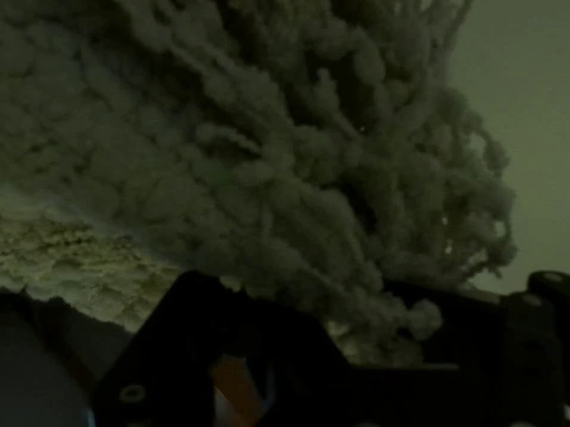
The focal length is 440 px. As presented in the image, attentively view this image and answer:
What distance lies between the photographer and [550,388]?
80 mm

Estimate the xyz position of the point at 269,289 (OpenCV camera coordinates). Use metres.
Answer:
(-0.003, 0.017, 0.096)

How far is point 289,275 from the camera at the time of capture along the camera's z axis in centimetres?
9.2

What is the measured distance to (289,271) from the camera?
3.61 inches

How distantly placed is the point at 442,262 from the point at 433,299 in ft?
0.034

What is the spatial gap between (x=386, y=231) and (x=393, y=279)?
0.063ft

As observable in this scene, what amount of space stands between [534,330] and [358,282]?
4.1cm

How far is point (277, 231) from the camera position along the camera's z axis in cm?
9.4

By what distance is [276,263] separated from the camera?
0.091 metres

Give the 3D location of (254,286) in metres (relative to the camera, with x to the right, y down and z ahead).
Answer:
(-0.007, 0.016, 0.096)

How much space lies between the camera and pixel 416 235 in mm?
116

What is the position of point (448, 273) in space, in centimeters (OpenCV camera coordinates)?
(4.4, 1.6, 12.0)

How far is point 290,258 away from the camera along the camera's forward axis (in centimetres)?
9.1

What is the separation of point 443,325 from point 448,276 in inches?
0.54

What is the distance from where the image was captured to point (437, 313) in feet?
0.378

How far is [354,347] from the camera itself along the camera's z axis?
112mm
